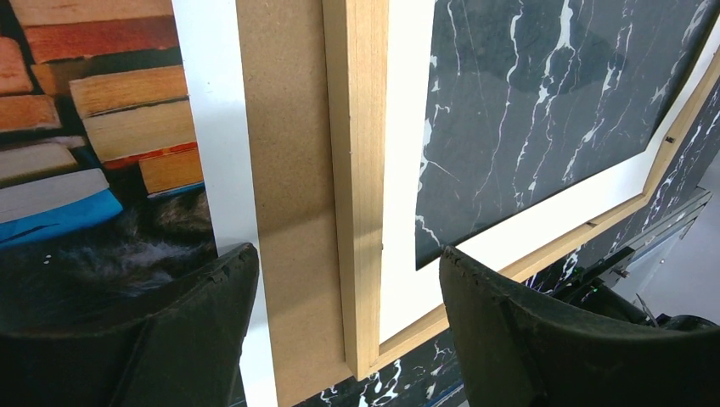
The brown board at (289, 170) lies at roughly 14 cm from the camera.
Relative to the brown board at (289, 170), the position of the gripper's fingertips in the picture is lower.
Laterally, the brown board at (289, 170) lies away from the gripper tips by 2 cm to the left.
